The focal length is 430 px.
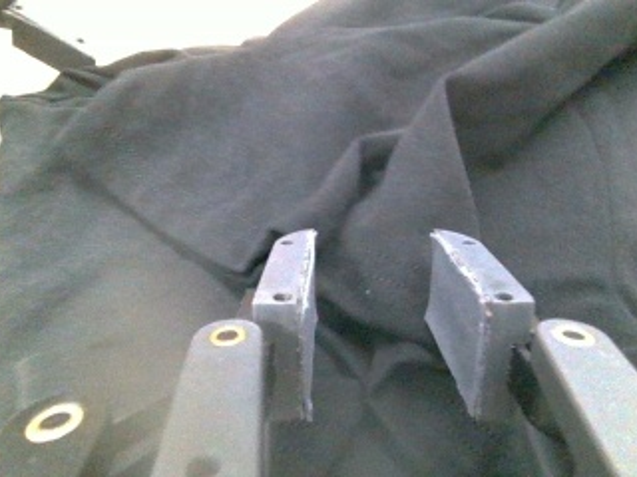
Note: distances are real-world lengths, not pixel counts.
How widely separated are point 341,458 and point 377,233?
0.193 ft

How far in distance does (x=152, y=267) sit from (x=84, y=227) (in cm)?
4.0

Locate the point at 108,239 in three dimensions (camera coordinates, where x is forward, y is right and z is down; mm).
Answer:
(161, -77, 0)

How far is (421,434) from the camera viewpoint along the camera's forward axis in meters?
0.093

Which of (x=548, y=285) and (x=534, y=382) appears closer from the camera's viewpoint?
(x=534, y=382)

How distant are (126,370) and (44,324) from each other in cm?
3.5

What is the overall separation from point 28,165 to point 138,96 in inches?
2.03

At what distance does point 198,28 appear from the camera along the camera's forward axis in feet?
0.809

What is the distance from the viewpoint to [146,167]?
0.175 meters

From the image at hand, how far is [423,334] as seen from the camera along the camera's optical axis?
0.343 ft

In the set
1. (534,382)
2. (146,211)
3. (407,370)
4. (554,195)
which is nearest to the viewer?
(534,382)

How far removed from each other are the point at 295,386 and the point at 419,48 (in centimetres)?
15.1

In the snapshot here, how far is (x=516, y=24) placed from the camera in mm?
176

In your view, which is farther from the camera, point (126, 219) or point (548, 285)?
point (126, 219)

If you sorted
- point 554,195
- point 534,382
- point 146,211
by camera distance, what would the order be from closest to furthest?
point 534,382 < point 554,195 < point 146,211

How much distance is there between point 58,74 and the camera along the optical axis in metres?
0.212

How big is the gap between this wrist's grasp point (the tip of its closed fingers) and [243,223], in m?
0.054

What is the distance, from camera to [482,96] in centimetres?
14.5

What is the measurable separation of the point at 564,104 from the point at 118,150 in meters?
0.177

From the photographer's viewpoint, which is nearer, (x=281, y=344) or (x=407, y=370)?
(x=281, y=344)

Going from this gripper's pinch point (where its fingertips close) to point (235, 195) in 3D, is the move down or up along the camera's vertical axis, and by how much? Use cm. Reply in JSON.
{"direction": "up", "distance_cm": 2.2}

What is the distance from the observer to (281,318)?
0.243 ft

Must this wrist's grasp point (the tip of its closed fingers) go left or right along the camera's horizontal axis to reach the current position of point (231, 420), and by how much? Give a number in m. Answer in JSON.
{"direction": "left", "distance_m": 0.024}

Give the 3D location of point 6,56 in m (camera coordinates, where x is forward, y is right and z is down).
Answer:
(0.248, -0.174, -0.102)

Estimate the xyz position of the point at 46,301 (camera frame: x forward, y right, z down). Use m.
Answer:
(0.137, -0.084, 0.019)

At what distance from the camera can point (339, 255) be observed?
0.127 meters

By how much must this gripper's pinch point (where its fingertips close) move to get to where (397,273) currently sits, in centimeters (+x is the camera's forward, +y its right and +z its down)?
(0.3, 0.8, 0.3)
